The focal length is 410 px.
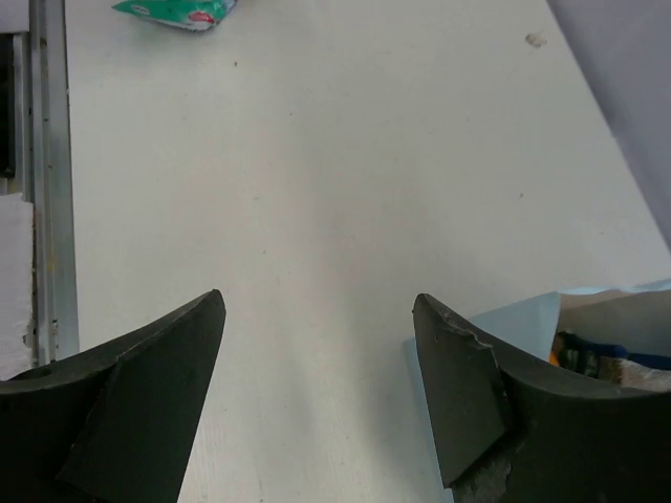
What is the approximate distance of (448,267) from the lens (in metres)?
0.481

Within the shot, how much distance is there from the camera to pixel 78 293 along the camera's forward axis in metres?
0.431

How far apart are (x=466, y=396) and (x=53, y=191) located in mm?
529

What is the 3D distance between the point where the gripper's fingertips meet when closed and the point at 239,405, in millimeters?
308

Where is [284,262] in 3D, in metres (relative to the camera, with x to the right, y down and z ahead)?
(-0.058, 0.005, 0.464)

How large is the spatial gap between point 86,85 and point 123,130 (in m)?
0.084

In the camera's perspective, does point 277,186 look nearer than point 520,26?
Yes

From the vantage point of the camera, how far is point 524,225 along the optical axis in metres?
0.509

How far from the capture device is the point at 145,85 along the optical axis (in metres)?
0.520

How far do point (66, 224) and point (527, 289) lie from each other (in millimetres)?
536

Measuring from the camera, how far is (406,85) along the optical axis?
560 mm

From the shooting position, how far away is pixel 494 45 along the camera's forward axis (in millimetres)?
600

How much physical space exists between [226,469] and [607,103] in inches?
26.70

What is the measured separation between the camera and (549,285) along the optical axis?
48.7 centimetres

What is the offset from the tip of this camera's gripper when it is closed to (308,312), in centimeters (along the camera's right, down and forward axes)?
(-2.3, 4.4, 29.9)

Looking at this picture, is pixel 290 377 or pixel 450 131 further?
pixel 450 131

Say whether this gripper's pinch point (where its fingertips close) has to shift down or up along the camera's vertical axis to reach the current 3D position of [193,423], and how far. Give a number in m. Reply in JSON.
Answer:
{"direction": "down", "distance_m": 0.032}

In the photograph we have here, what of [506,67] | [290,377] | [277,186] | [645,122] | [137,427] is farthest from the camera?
[506,67]

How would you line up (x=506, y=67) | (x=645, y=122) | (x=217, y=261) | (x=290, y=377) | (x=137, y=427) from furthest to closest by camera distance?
(x=506, y=67)
(x=645, y=122)
(x=217, y=261)
(x=290, y=377)
(x=137, y=427)

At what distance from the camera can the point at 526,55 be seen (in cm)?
60.1

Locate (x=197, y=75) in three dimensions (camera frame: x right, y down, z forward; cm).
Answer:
(-18.1, -23.7, 53.3)

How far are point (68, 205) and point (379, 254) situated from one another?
14.19 inches

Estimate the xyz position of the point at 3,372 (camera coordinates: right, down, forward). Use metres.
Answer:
(-0.326, 0.113, 0.398)

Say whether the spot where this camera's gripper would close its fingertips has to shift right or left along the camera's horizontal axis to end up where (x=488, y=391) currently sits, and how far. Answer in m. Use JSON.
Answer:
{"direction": "right", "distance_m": 0.036}

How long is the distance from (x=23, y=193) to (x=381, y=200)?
16.25 inches

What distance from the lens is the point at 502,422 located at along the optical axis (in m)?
0.073

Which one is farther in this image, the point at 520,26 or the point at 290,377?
the point at 520,26
